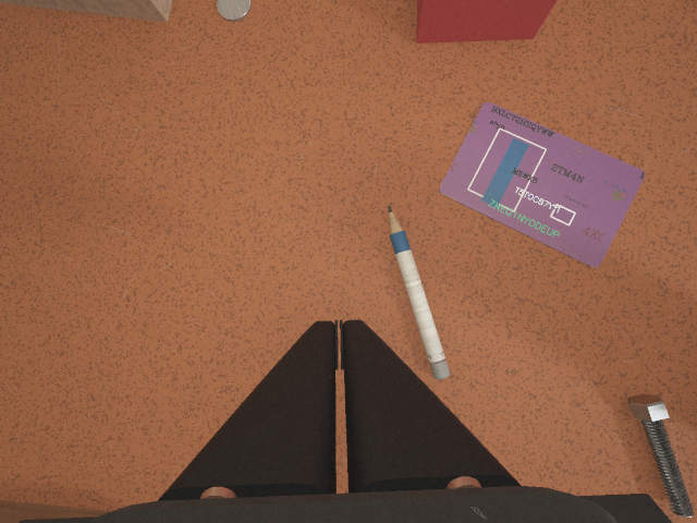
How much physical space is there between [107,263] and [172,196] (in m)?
0.051

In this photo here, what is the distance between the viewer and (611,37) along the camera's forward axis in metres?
0.181

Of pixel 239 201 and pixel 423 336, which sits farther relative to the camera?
pixel 239 201

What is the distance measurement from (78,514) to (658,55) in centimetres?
37.4

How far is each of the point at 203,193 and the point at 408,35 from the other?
140 mm

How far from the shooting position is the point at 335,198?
187 mm

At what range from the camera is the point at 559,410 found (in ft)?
0.555

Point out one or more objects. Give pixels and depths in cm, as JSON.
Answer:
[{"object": "bolt", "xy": [662, 450], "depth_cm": 15.6}, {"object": "card", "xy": [542, 184], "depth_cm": 17.8}, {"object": "coin", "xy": [233, 9], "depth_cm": 19.9}, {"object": "pen", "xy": [417, 299], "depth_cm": 17.1}]

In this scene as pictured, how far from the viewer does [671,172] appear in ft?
0.570

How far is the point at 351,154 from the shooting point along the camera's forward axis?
0.188 m

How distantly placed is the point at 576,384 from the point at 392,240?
0.365 feet

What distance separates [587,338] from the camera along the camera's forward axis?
0.560 ft

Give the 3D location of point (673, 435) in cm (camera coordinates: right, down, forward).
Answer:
(15.0, 8.0, 16.4)

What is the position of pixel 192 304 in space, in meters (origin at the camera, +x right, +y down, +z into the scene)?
(-0.083, 0.023, 0.189)

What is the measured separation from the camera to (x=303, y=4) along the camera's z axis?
0.648 feet

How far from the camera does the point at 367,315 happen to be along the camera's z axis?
0.181 m

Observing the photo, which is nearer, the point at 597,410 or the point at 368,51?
the point at 597,410
